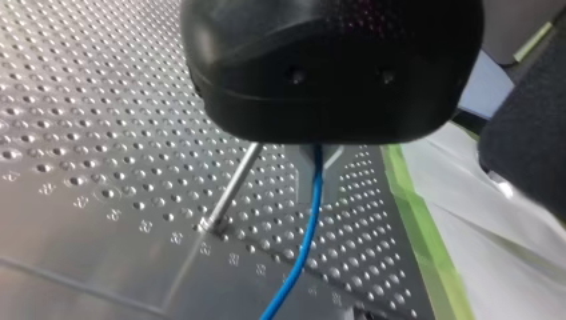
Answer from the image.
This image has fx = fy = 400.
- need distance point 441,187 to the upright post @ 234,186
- 39.2 centimetres
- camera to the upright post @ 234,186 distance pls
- 26.4 centimetres
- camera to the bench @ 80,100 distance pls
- 31.8 centimetres
